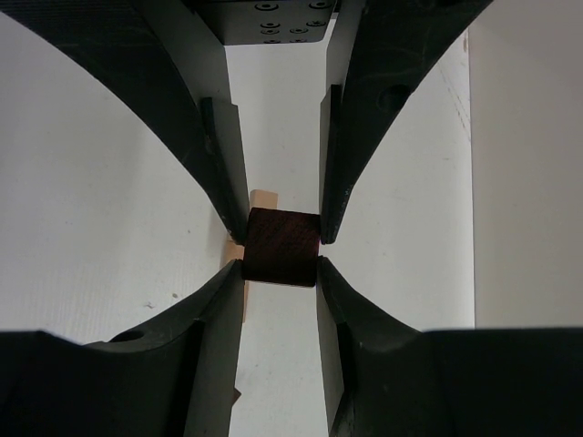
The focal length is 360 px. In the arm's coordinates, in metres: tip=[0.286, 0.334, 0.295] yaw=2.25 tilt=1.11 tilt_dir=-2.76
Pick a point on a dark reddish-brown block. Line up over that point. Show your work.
Dark reddish-brown block: at (282, 245)
Spot straight below the gripper: (280, 267)
Offset right in the image ≈ -0.001 m
Offset up in the image ≈ 0.008 m
Image right, in the arm's axes = (cos(yaw), sin(yaw)) = (cos(2.25), sin(2.25)) = (-0.628, 0.778)
Image up, in the arm's axes = (-sin(yaw), cos(yaw)) = (-0.778, -0.628)
Move = offset right × image right + offset up × image up = -0.001 × (-0.628, 0.778) + 0.008 × (-0.778, -0.628) = (-0.006, -0.006) m
Target = tip + move = (0.286, 0.334) + (-0.006, -0.006) = (0.280, 0.328) m
Length of the move = √((-0.006)² + (-0.006)²) = 0.008 m
Already lined up (within 0.02 m)? 0.008 < 0.02, so yes
